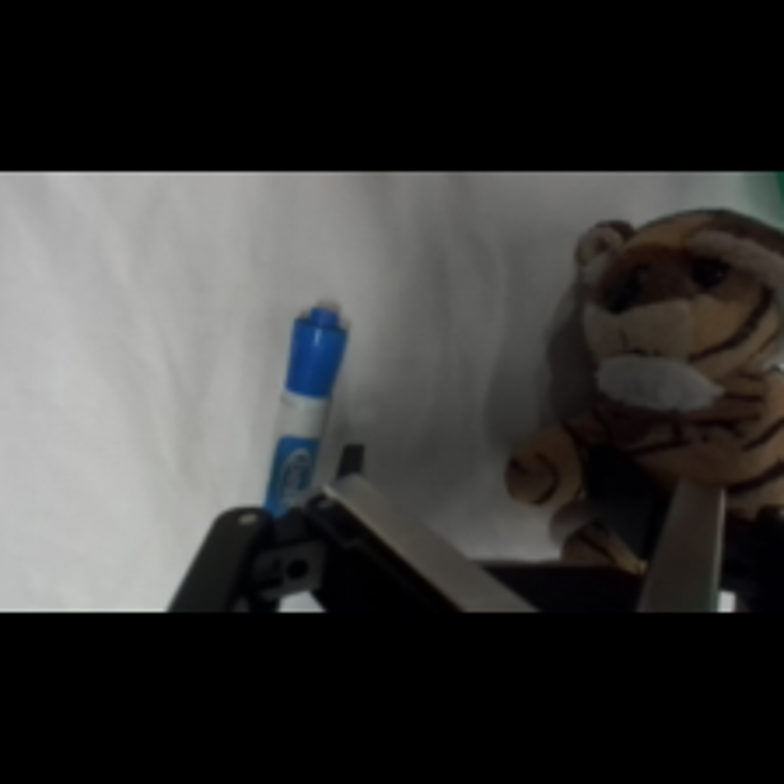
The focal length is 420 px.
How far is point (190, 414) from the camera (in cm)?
15.7
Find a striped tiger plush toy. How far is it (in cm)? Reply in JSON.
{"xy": [673, 393], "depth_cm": 11.6}
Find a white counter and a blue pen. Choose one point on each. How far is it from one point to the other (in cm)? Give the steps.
White counter: at (141, 351), depth ≈ 14.9 cm
Blue pen: at (309, 407), depth ≈ 14.7 cm
Gap across the image ≈ 6.3 cm
Depth gap = 14.9 − 14.7 = 0.2 cm
Straight-line distance = √(gap across the image² + depth gap²) = √(6.3² + 0.2²) = 6.3 cm
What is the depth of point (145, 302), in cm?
14.5
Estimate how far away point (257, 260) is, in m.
0.145
